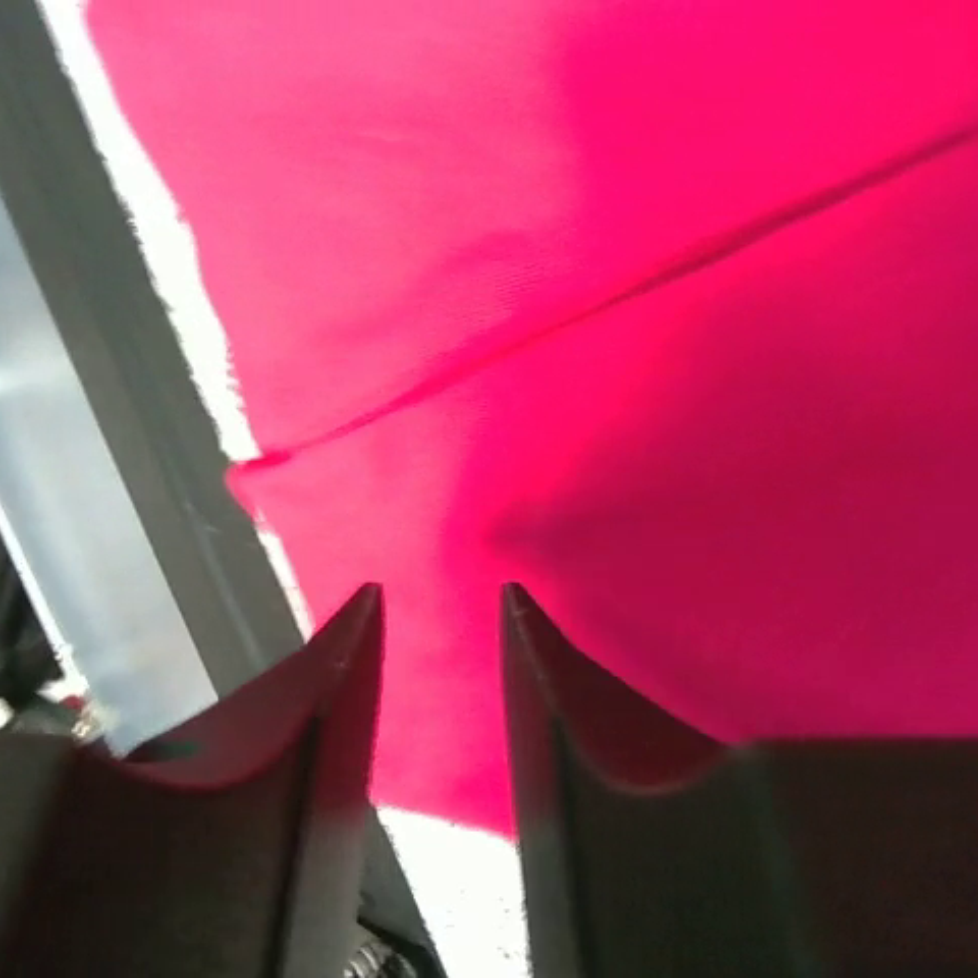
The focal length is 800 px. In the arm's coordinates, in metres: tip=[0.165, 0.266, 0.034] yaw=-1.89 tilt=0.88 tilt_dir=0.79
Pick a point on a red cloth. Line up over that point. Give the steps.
Red cloth: at (679, 316)
Spot straight below the gripper: (505, 564)
Error right in the picture ~ 0.032 m
Error up in the picture ~ 0.058 m
Picture right, in the arm's axes = (cos(yaw), sin(yaw)) = (cos(-1.89), sin(-1.89)) = (-0.314, -0.949)
Picture up, in the arm's axes = (-sin(yaw), cos(yaw)) = (0.949, -0.314)
Move = error right * picture right + error up * picture up = 0.032 * (-0.314, -0.949) + 0.058 * (0.949, -0.314) = (0.045, -0.049) m
Target = tip + move = (0.165, 0.266) + (0.045, -0.049) = (0.210, 0.217) m
Distance to move = sqrt(0.045**2 + (-0.049)**2) = 0.067 m
Lined up before the move (within 0.02 m)? 0.067 >= 0.02, so no
